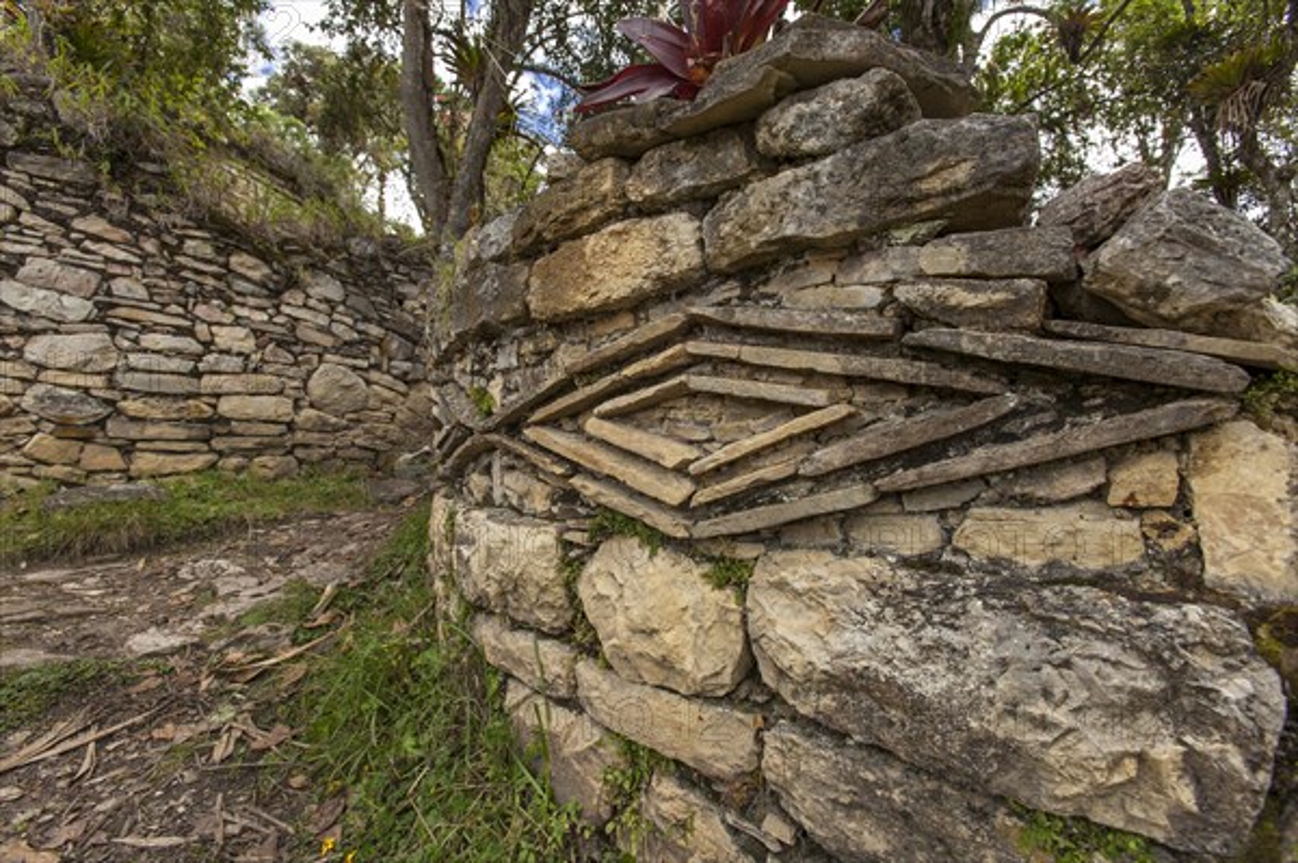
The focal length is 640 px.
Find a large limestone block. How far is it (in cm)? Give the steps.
Position in the image: (881, 189)
Endpoints: (704, 236), (1037, 150)
Apparent size = √((1037 − 704)² + (236 − 150)²) = 344 px
True size ≈ 63.6 cm
Distance = focal length × true size ÷ apparent size = 640 × 63.6 ÷ 344 = 118.3 cm
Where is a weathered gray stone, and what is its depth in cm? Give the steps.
Position in the image: (1089, 360)
Endpoints: (907, 338), (1244, 377)
Apparent size = √((1244 − 907)² + (377 − 338)²) = 339 px
True size ≈ 53.7 cm
Distance = focal length × true size ÷ apparent size = 640 × 53.7 ÷ 339 = 101.4 cm
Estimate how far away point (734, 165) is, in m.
1.36
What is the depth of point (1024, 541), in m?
1.08
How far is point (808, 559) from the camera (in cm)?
123.5
